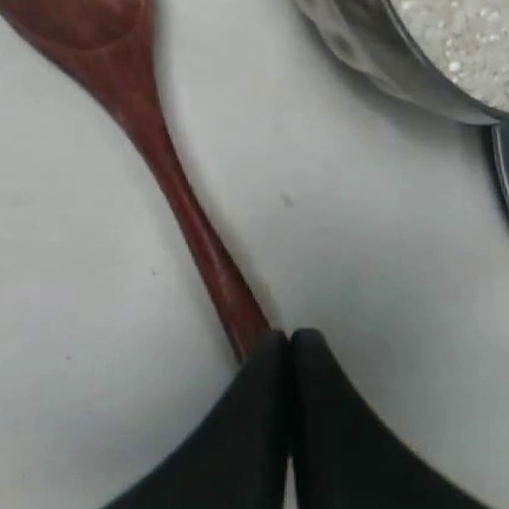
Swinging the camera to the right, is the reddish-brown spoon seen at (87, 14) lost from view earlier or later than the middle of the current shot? earlier
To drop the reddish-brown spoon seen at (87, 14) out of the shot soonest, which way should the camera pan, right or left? right
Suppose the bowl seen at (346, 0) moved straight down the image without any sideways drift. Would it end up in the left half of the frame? no
